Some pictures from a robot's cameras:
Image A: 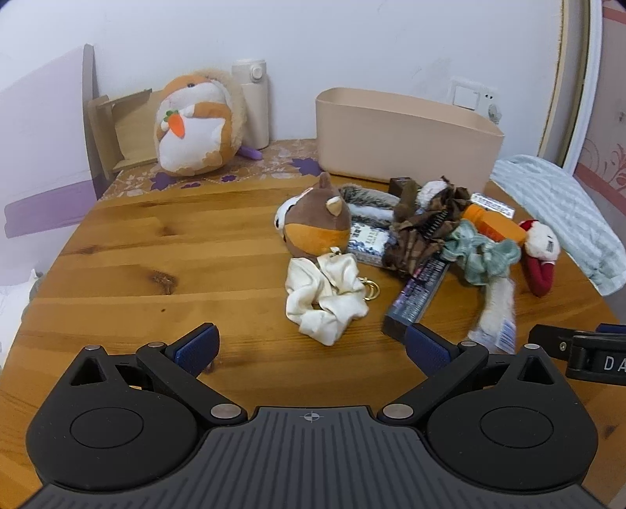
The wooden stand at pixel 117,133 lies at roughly 46.9 cm from the camera.
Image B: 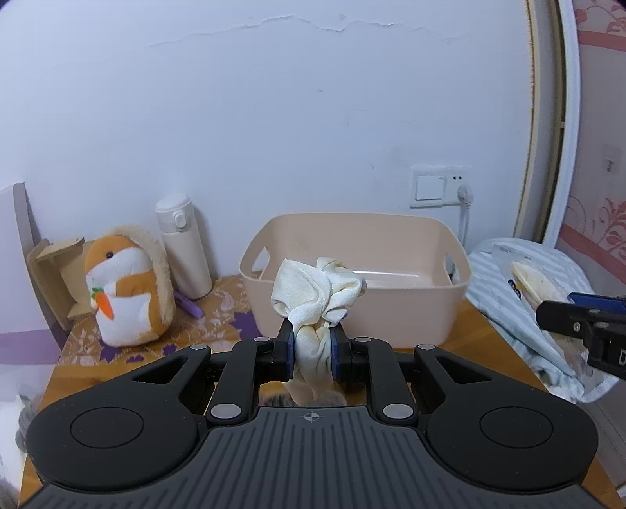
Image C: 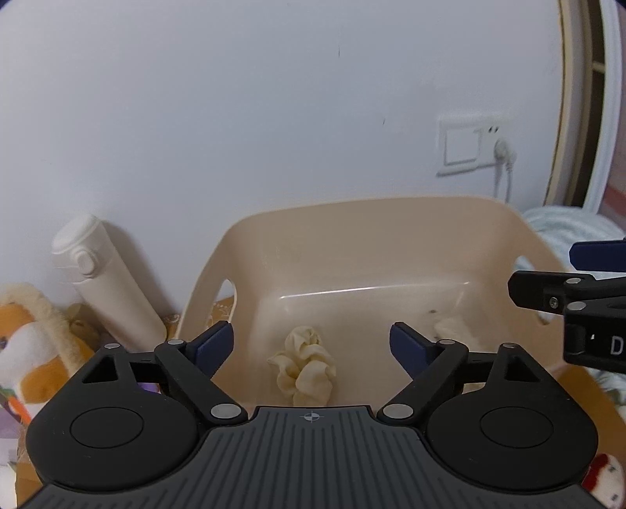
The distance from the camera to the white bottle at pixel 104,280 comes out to 23.3 cm.
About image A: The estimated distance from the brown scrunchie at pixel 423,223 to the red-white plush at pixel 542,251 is 17.4 cm.
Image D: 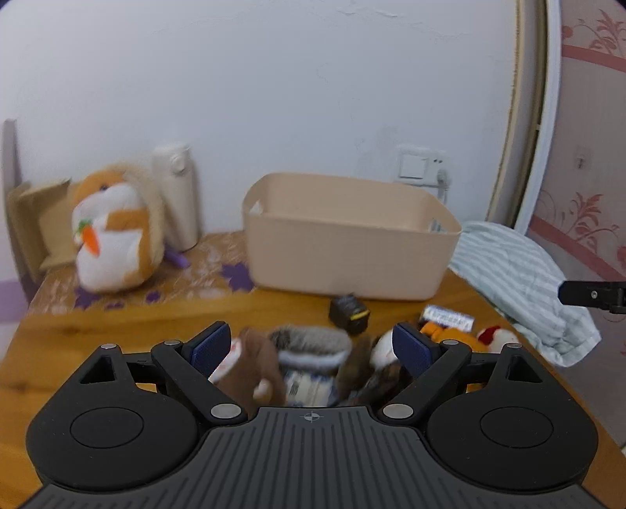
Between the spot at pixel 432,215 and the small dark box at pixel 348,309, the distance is 24.2 cm.
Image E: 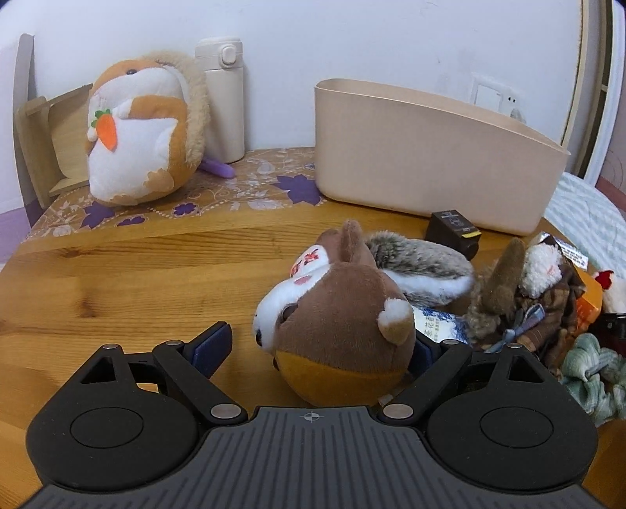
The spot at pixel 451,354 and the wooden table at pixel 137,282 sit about 21.6 cm from each other.
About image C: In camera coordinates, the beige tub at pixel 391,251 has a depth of 31.5 cm.
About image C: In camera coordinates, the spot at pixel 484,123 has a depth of 35.2 cm.
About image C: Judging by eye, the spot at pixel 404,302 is 32.1 cm from the camera.
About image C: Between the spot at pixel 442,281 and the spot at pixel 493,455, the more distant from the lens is the spot at pixel 442,281.
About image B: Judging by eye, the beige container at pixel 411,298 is 30.9 cm from the camera.
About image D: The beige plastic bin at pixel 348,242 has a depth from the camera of 33.7 cm.
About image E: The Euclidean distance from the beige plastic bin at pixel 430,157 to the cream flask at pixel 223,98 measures 26.0 cm.
